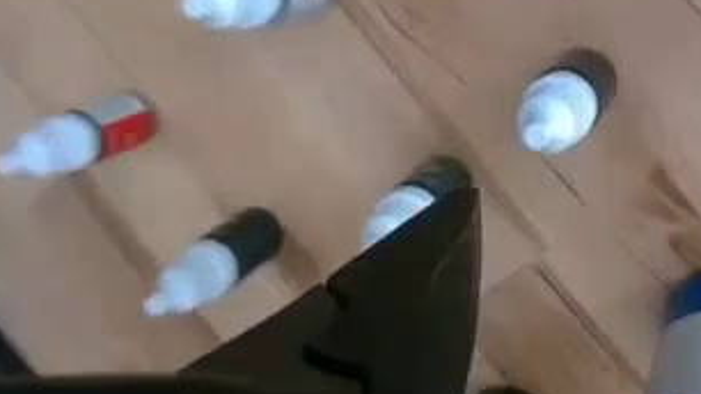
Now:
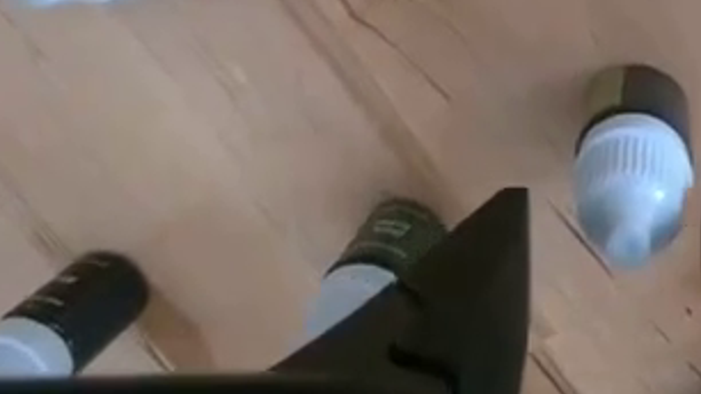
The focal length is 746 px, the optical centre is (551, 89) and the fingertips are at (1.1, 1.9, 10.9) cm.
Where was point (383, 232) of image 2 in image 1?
[426, 171]
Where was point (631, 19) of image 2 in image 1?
[574, 20]
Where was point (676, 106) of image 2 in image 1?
[605, 76]
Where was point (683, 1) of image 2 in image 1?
[605, 4]
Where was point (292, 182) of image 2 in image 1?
[369, 148]
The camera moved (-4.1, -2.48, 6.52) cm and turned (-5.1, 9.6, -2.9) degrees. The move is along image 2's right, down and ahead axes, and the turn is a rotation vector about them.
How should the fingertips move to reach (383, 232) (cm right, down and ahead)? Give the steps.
Match in image 1: (426, 171)
Lens distortion: small
With the camera's turn undone = (426, 171) rotated by (5.1, -9.6, 2.9) degrees = (291, 96)
Parallax in y = 96 - 232 = -136 px
Pixels from centre = 96 - 89 = 7 px
Depth = (focal length * move down - pixels from centre * move ahead) / parallax = (746 * (-2.48) - 7 * 6.52) / (-136) = (-1850.08 - 45.64) / (-136) = -1895.72 / (-136) = 13.9 cm
Right of the camera = (x - centre x) * depth / focal length = (383 - 551) * 13.9 / 746 = -3.1 cm
Down from the camera = (y - centre y) * depth / focal length = (232 - 89) * 13.9 / 746 = 2.7 cm
From the fingertips = (right, down, depth) - fingertips = (-3.1, 2.7, 13.9) - (1.1, 1.9, 10.9) = (-4.2, 0.8, 3.0) cm
Would the fingertips close on that exact spot? no
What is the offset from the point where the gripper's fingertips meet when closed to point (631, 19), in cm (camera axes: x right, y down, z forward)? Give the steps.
Match in image 1: (574, 20)
Lens distortion: small
With the camera's turn undone = (574, 20) rotated by (5.1, -9.6, 2.9) degrees = (453, -51)
Parallax in x = 453 - 631 = -178 px
Pixels from centre = 453 - 551 = -98 px
Depth = (focal length * move right - pixels from centre * move ahead) / parallax = (746 * (-4.1) - (-98) * 6.52) / (-178) = (-3058.6 - (-638.96)) / (-178) = -2419.64 / (-178) = 13.6 cm
Right of the camera = (x - centre x) * depth / focal length = (631 - 551) * 13.6 / 746 = 1.5 cm
Down from the camera = (y - centre y) * depth / focal length = (19 - 89) * 13.6 / 746 = -1.3 cm
From the fingertips = (right, down, depth) - fingertips = (1.5, -1.3, 13.6) - (1.1, 1.9, 10.9) = (0.4, -3.2, 2.7) cm
Would the fingertips close on that exact spot? no
